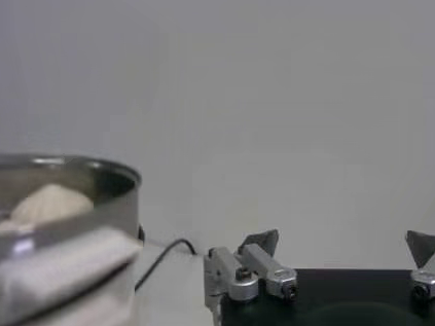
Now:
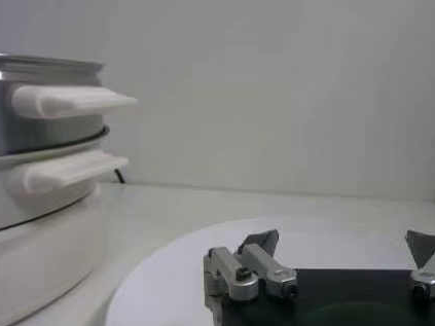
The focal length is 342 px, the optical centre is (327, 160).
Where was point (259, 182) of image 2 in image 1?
hidden
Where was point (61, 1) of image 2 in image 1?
[156, 81]
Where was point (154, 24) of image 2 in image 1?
[230, 102]
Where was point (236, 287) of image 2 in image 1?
on the gripper
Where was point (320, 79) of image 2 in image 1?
[399, 169]
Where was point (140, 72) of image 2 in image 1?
[215, 149]
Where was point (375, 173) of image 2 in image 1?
out of view
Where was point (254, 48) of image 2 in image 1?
[326, 130]
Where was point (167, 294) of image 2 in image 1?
out of view
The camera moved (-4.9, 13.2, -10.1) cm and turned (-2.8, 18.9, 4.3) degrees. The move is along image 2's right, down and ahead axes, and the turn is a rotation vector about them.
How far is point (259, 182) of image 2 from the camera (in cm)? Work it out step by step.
In image 1: hidden, so can't triangulate
Depth by eye ≈ 65.3 cm
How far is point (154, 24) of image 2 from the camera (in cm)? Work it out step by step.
In image 1: (230, 102)
Lens distortion: small
Without the rotation = (230, 102) rotated by (2.8, -18.9, -4.3) degrees = (82, 86)
Shift in x = 82 − 154 = -72 px
Pixels from centre = 82 − 327 = -245 px
Depth = (focal length × move right − pixels from centre × move ahead) / shift = (342 × (-4.9) − (-245) × (-10.1)) / (-72) = (-1675.8 − 2474.5) / (-72) = -4150.3 / (-72) = 57.6 cm
